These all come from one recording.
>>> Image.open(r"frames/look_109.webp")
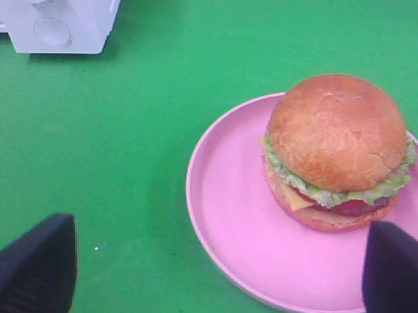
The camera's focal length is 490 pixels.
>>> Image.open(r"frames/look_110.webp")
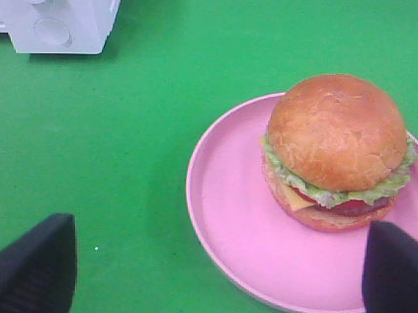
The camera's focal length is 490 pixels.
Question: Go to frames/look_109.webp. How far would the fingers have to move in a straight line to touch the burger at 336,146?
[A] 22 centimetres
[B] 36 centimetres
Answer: A

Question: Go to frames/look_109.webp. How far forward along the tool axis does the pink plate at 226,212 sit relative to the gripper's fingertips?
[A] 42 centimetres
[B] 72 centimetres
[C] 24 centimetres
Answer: C

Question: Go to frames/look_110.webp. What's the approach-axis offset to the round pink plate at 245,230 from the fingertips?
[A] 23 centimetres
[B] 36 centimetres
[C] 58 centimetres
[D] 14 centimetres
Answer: A

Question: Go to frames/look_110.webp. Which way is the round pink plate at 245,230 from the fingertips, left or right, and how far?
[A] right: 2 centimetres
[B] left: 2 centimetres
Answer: A

